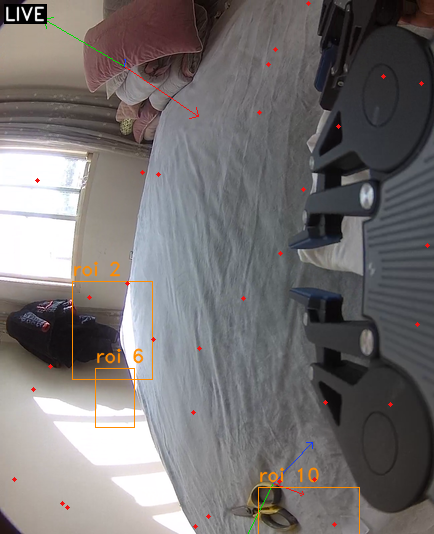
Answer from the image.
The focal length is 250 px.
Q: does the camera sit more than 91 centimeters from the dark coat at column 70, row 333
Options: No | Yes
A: Yes
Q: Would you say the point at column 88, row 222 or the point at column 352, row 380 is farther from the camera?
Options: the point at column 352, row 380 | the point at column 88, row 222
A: the point at column 88, row 222
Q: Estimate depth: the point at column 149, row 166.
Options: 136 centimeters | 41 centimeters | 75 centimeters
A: 136 centimeters
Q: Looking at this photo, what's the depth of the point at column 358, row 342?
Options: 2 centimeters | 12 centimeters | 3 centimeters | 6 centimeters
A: 6 centimeters
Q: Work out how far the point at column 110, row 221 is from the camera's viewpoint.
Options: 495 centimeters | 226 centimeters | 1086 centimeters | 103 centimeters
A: 226 centimeters
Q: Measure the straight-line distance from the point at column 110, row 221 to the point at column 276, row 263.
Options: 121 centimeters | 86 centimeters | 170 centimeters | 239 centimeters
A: 239 centimeters
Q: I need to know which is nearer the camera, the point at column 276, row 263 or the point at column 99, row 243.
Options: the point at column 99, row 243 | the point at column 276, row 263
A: the point at column 276, row 263
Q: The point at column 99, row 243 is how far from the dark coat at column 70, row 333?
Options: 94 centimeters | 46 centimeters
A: 94 centimeters
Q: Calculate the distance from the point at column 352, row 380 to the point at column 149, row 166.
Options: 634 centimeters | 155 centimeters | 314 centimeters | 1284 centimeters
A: 155 centimeters
